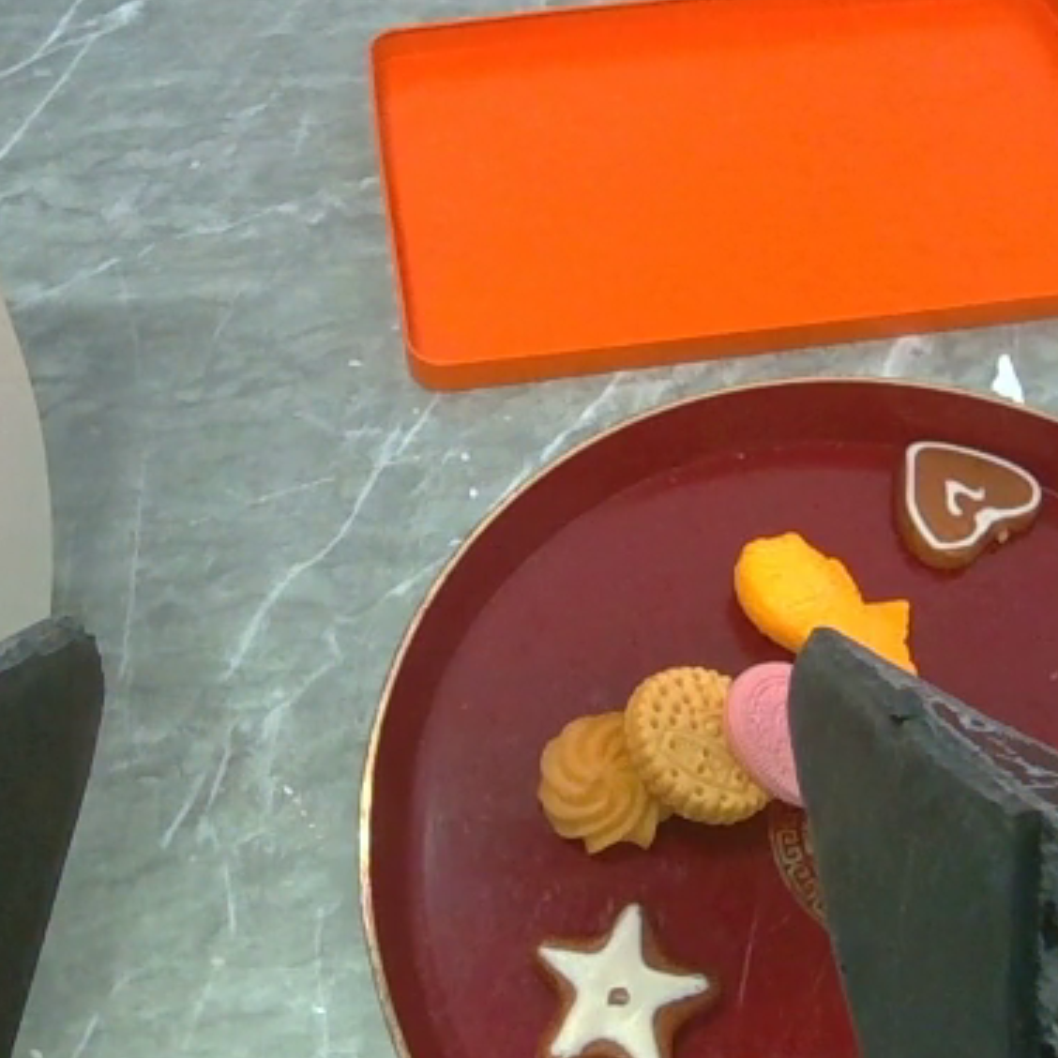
Operator: Which one is farther, camera-wise: the plate located at 578,600 or the star?
A) the star
B) the plate
Robot: B) the plate
Operator: Do you know how wide the brown heart cookie located at 969,502 is?
A) 44 mm
B) 30 mm
C) 94 mm
D) 64 mm
Robot: A) 44 mm
Operator: The star located at 628,994 is how far from the plate located at 578,600?
A) 125 mm
B) 237 mm
Robot: A) 125 mm
Operator: Estimate depth: the brown heart cookie located at 969,502.
A) 253 mm
B) 399 mm
Robot: B) 399 mm
